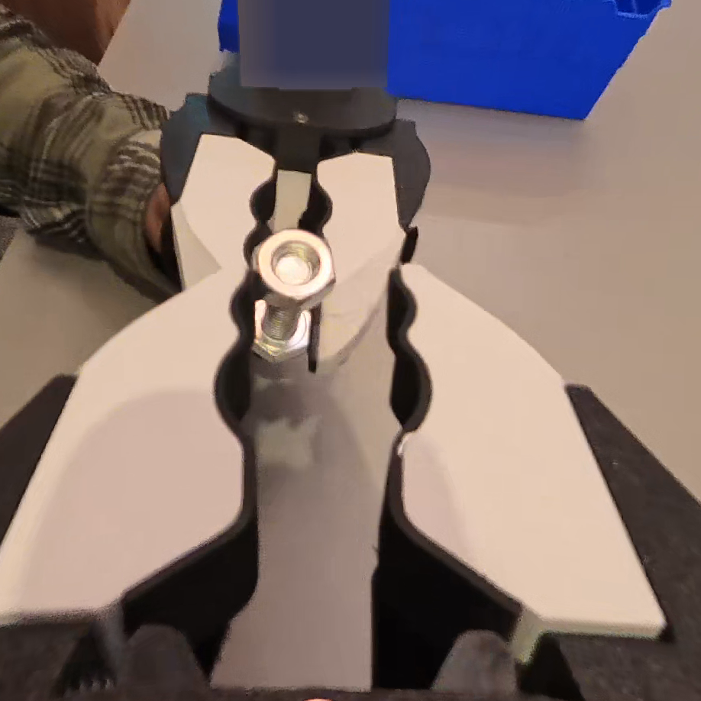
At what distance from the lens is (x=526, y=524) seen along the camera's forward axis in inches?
2.92

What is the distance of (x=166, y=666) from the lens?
0.190 ft

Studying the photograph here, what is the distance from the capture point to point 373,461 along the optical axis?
1.088 ft

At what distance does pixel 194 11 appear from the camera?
509 millimetres

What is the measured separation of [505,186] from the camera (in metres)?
0.438

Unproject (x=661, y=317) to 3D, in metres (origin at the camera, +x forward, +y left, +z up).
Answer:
(0.393, -0.193, 0.023)

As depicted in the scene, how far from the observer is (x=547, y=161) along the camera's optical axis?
453mm

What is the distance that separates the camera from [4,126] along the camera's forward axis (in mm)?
345

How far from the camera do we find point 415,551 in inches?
2.81

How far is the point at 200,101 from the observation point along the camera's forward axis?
0.223 metres
